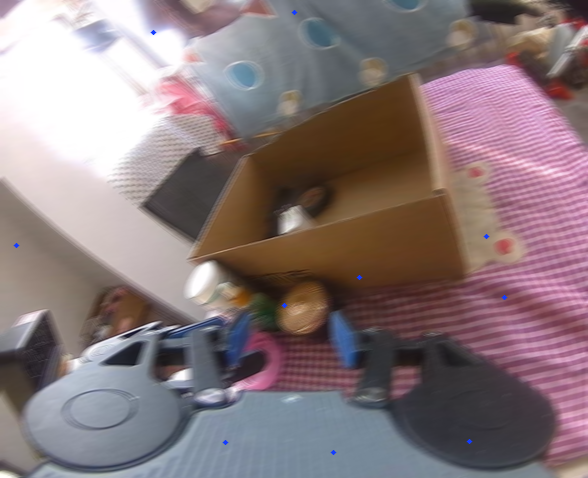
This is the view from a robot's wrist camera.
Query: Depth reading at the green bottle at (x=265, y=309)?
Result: 288 millimetres.
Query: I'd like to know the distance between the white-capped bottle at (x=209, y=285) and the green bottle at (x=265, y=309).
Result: 64 millimetres.
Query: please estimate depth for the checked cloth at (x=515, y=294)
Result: 161 millimetres.
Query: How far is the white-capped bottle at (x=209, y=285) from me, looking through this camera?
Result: 278 millimetres.
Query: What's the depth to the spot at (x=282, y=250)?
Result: 243 millimetres.
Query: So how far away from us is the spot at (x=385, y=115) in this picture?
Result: 296 millimetres.
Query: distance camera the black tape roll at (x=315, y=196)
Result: 402 millimetres.
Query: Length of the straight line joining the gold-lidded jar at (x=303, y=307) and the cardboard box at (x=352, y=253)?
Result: 75 millimetres.
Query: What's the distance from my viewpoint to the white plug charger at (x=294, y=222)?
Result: 333 millimetres.
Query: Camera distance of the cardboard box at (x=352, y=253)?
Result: 217 millimetres.
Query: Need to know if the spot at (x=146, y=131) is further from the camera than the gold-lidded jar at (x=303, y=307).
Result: Yes.
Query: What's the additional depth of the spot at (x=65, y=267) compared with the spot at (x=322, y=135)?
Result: 708 millimetres.
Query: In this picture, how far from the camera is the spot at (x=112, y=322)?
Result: 884 millimetres.
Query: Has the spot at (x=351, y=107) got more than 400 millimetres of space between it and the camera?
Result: No.
